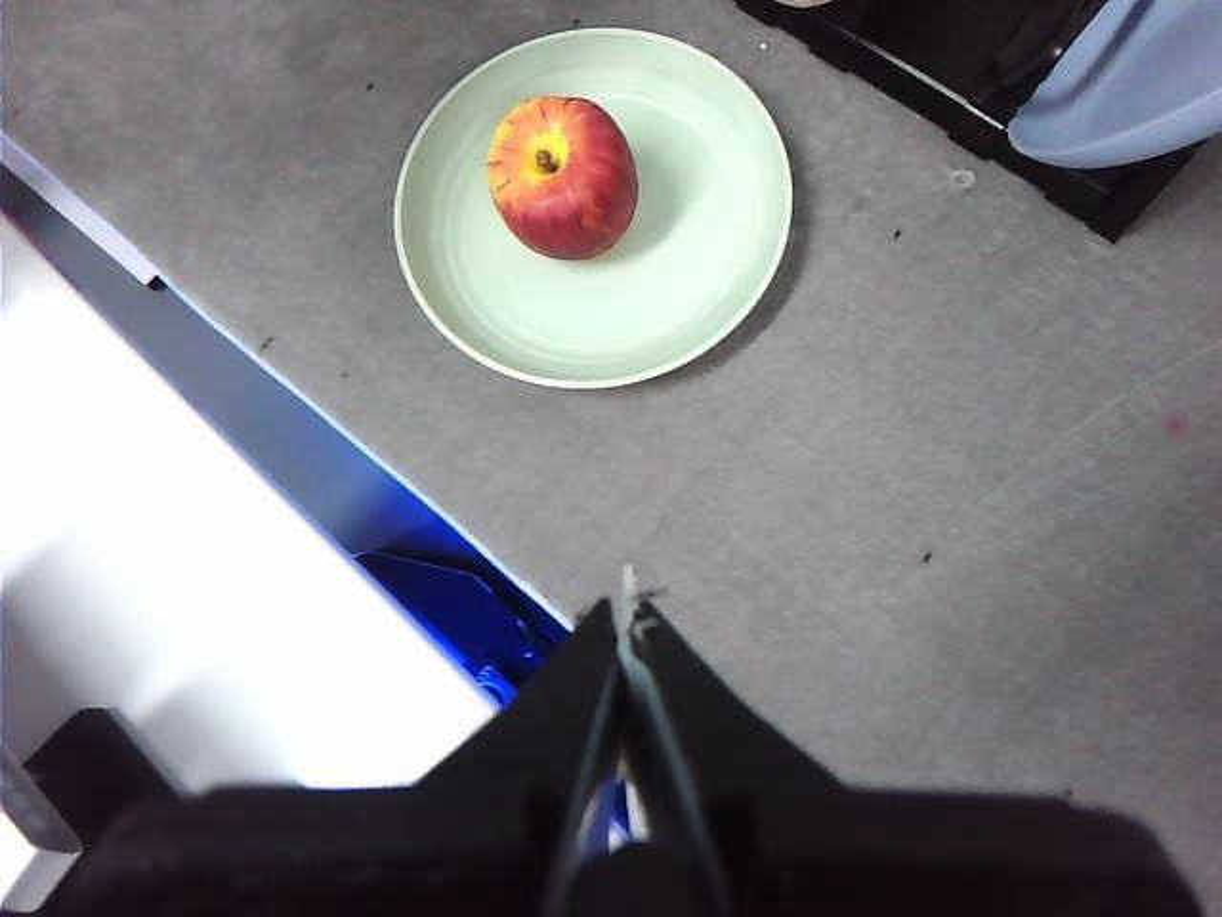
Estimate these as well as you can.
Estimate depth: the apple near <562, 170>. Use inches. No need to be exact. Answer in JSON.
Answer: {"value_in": 15}
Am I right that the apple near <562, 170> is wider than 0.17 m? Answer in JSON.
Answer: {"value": false}
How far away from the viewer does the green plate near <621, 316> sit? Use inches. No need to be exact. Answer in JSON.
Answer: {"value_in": 17}
